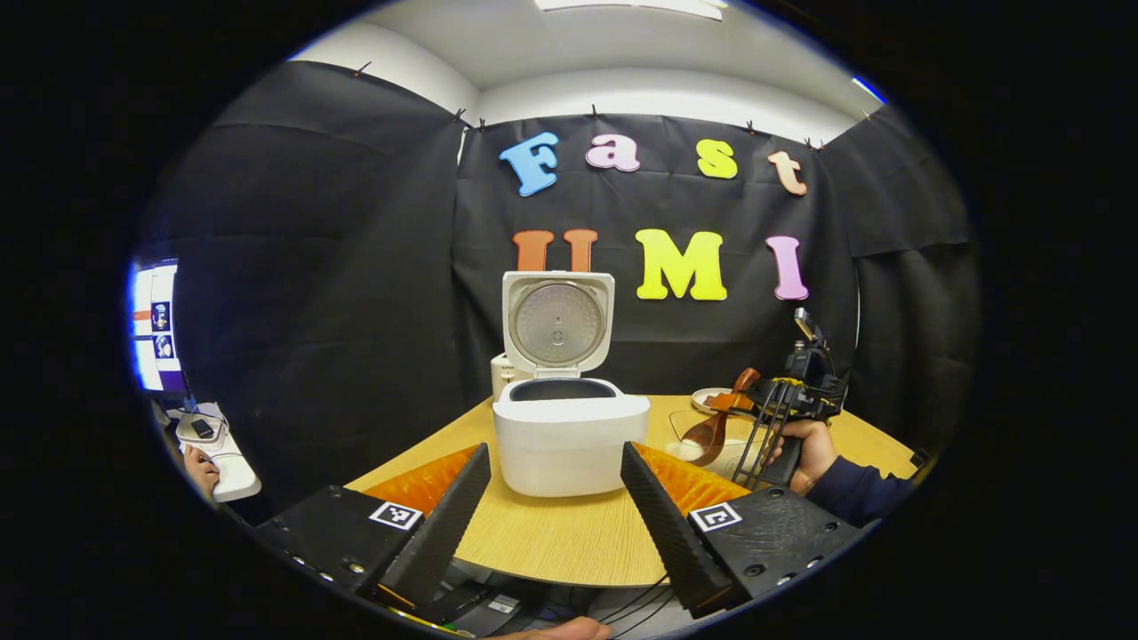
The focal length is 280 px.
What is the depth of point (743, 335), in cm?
89.3
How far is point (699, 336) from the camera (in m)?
0.934
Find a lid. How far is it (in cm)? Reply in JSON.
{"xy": [555, 300], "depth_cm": 55.3}
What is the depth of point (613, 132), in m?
0.924
